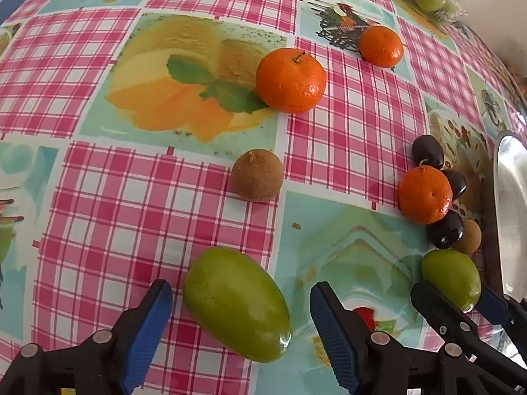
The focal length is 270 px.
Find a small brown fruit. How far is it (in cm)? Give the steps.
Position in the image: (256, 171)
Edge pixels: (231, 175), (283, 175)
Size in pixels = 283 - 231 = 52 px
Actual size ≈ 2.4 cm
Depth = focal length * actual size / size in pixels = 270 * 2.4 / 52 = 12.5 cm
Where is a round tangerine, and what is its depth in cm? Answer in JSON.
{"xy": [380, 46], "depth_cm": 15.2}
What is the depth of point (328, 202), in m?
0.14
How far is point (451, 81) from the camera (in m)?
0.20
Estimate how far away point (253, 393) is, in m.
0.12
